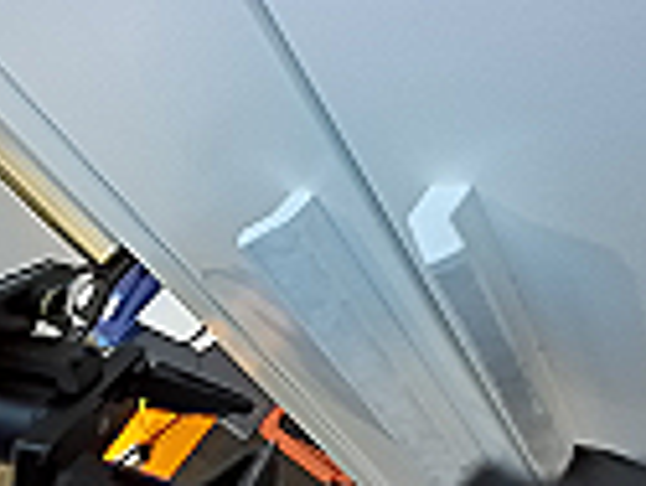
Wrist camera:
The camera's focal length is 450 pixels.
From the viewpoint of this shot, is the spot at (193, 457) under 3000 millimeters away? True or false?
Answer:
True
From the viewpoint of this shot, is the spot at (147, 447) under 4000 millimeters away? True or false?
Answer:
True
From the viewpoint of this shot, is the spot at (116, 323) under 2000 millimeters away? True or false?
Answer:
True
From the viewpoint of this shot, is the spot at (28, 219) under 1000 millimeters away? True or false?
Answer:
False
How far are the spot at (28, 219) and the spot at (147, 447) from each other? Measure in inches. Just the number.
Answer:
42.6
